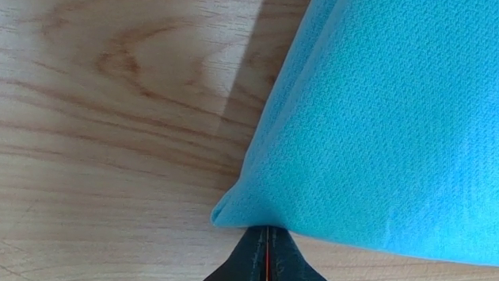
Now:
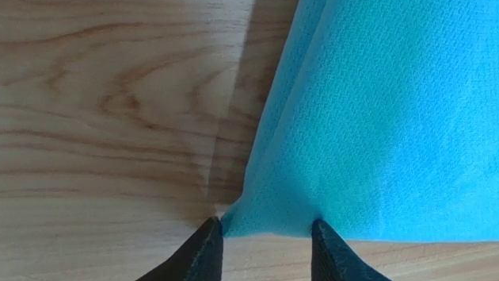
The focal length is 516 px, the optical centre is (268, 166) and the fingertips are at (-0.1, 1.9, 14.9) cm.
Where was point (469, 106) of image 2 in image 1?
[494, 109]
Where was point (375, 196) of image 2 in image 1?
[382, 202]
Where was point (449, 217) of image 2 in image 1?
[459, 234]
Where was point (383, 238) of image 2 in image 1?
[385, 249]
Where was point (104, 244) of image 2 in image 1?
[86, 217]
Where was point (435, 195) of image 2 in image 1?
[447, 207]
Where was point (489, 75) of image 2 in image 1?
out of view
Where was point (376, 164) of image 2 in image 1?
[387, 166]
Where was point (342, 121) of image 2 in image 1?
[353, 115]
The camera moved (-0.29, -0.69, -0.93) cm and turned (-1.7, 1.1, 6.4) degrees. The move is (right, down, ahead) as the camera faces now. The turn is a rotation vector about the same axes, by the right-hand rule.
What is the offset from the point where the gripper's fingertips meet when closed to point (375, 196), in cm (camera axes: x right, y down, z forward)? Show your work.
Match in image 1: (382, 202)
Lens distortion: small
With the camera's turn undone = (382, 202) rotated by (1.7, -1.1, -6.4) degrees = (374, 174)
Shift in y = 174 - 196 = -22 px
Pixels from centre = 174 - 166 = 8 px
Depth = (focal length × move down - pixels from centre × move ahead) / shift = (516 × (-0.69) - 8 × (-0.93)) / (-22) = (-356.04 - (-7.44)) / (-22) = -348.6 / (-22) = 15.8 cm
Right of the camera = (x - centre x) × depth / focal length = (375 - 268) × 15.8 / 516 = 3.3 cm
Down from the camera = (y - centre y) × depth / focal length = (196 - 166) × 15.8 / 516 = 0.9 cm
From the fingertips = (right, down, depth) - fingertips = (3.3, 0.9, 15.8) - (-0.1, 1.9, 14.9) = (3.4, -1.0, 0.9) cm
Would the fingertips close on that exact spot? maybe
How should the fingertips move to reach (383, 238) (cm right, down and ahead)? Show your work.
Match in image 1: (385, 249)
Lens distortion: small
With the camera's turn undone = (385, 249) rotated by (1.7, -1.1, -6.4) degrees = (382, 220)
Shift in y = 220 - 238 = -18 px
Pixels from centre = 220 - 166 = 54 px
Depth = (focal length × move down - pixels from centre × move ahead) / shift = (516 × (-0.69) - 54 × (-0.93)) / (-18) = (-356.04 - (-50.22)) / (-18) = -305.82 / (-18) = 17.0 cm
Right of the camera = (x - centre x) × depth / focal length = (383 - 268) × 17.0 / 516 = 3.8 cm
Down from the camera = (y - centre y) × depth / focal length = (238 - 166) × 17.0 / 516 = 2.4 cm
From the fingertips = (right, down, depth) - fingertips = (3.8, 2.4, 17.0) - (-0.1, 1.9, 14.9) = (3.9, 0.5, 2.1) cm
Would the fingertips close on that exact spot? no
